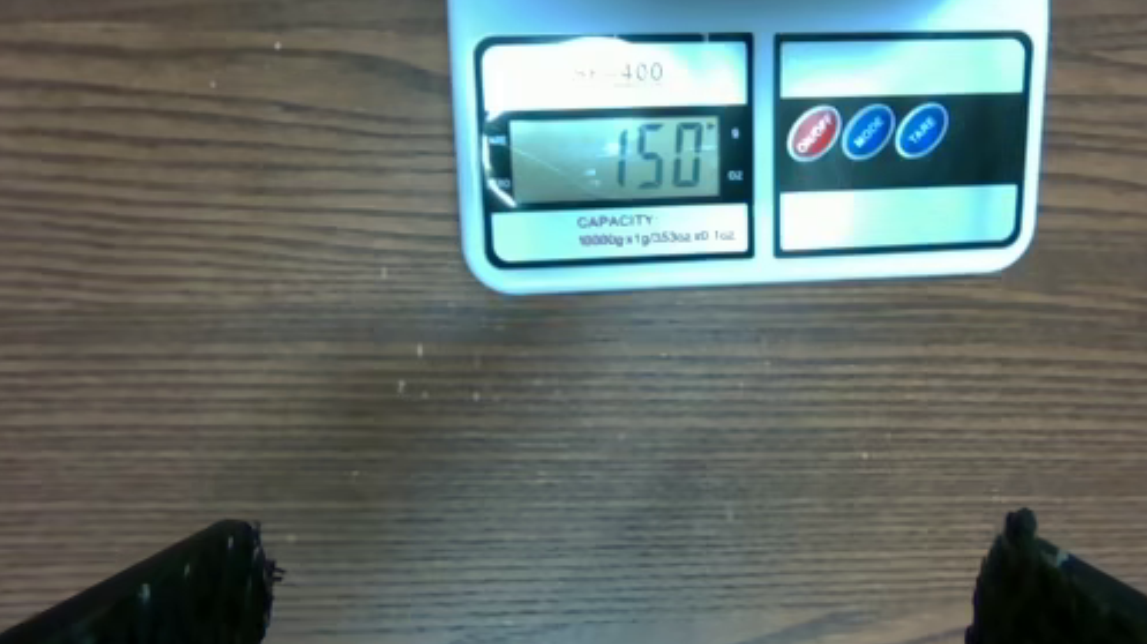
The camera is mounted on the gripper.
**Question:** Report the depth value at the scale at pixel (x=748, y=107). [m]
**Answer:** 0.19 m

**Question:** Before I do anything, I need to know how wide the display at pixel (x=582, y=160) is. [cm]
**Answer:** 2 cm

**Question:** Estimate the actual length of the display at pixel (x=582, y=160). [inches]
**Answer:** 2 in

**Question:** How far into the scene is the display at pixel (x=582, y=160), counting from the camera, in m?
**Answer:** 0.19 m

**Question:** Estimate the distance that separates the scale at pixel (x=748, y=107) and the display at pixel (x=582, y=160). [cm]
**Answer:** 4 cm

